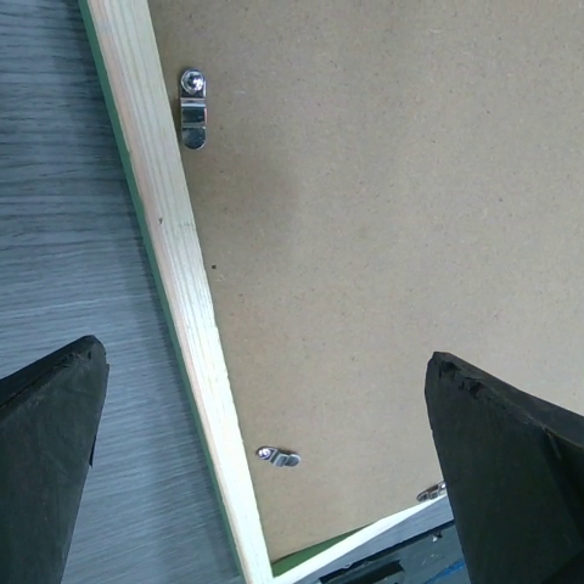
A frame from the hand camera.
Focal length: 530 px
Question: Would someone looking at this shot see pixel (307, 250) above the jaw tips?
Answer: Yes.

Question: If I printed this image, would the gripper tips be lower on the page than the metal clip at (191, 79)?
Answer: Yes.

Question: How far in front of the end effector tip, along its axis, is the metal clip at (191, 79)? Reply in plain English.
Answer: Around 7.1 centimeters forward.

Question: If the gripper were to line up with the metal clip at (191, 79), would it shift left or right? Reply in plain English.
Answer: Left.

